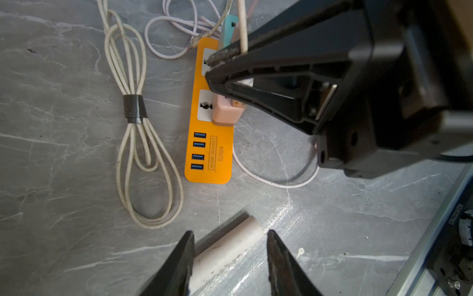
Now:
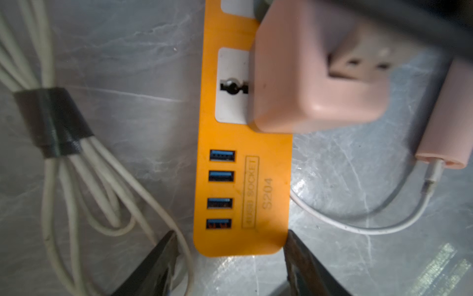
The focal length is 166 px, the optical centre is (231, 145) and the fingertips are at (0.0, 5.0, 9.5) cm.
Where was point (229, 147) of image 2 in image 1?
[203, 131]
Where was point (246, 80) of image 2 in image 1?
[211, 103]
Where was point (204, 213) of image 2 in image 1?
[190, 161]
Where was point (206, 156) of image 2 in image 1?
[192, 135]
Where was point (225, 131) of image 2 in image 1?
[201, 124]
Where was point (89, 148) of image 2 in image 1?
[145, 122]
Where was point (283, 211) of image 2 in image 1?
[229, 162]
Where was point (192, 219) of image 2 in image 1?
[184, 163]
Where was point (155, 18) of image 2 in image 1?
[174, 68]
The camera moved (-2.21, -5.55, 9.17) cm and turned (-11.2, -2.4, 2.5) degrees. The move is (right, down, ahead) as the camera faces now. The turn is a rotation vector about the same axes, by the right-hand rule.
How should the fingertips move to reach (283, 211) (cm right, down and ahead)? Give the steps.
Match in image 1: (229, 162)
Lens distortion: small
With the camera's turn undone = (229, 162) rotated by (11.2, 2.4, -2.5) degrees = (236, 129)
Disparity in y = 129 - 211 = -82 px
Pixels from centre = 129 - 145 = -16 px
Depth = (focal length × move down - pixels from centre × move ahead) / disparity = (166 × (-5.55) - (-16) × 9.17) / (-82) = (-921.3 - (-146.72)) / (-82) = -774.58 / (-82) = 9.4 cm
Right of the camera ≈ 3.0 cm
Down from the camera ≈ 3.6 cm
Offset = (right, down, depth) - fingertips = (3.0, 3.6, 9.4) - (0.0, 5.0, 9.5) = (3.0, -1.4, -0.1) cm
If I closed now, would that point be between the fingertips? maybe
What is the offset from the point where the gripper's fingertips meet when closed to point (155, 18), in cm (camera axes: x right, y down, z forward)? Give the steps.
Match in image 1: (174, 68)
Lens distortion: small, but non-square pixels can throw off triangulation
Estimated depth ≈ 10.4 cm
Right of the camera ≈ -4.8 cm
Down from the camera ≈ -7.5 cm
Offset = (right, down, depth) - fingertips = (-4.8, -7.5, 10.4) - (0.0, 5.0, 9.5) = (-4.8, -12.5, 0.9) cm
If I closed now, would that point be between the fingertips? no
